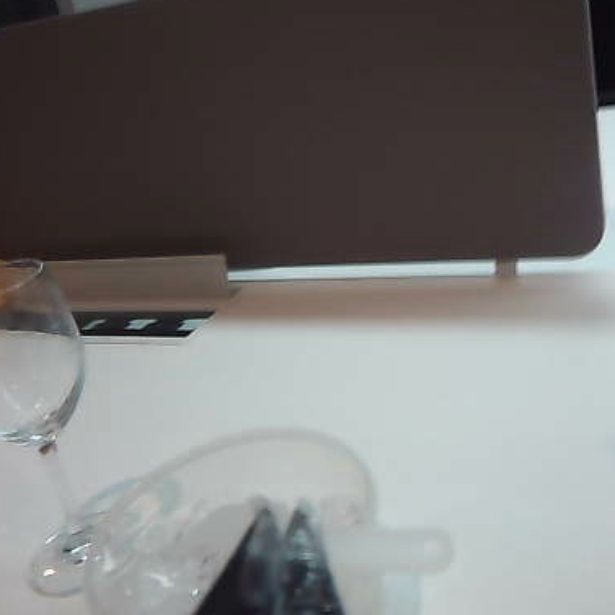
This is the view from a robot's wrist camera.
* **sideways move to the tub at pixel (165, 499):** left by 10.9 cm
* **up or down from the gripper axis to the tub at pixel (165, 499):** down
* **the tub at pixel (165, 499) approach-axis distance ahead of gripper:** 23.0 cm
